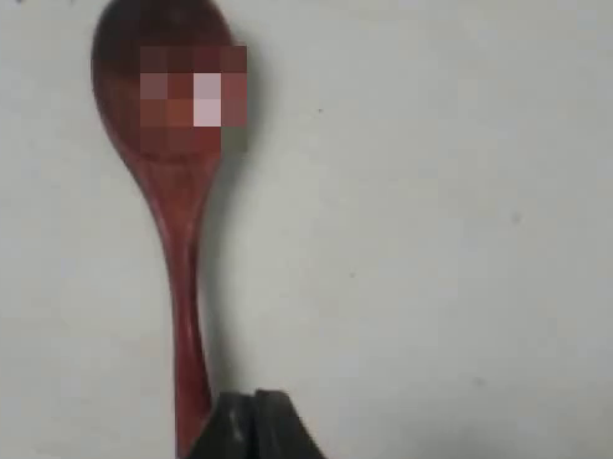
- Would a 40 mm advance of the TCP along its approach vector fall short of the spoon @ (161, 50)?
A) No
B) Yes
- B
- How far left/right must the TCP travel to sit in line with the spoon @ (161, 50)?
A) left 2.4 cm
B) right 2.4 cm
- A
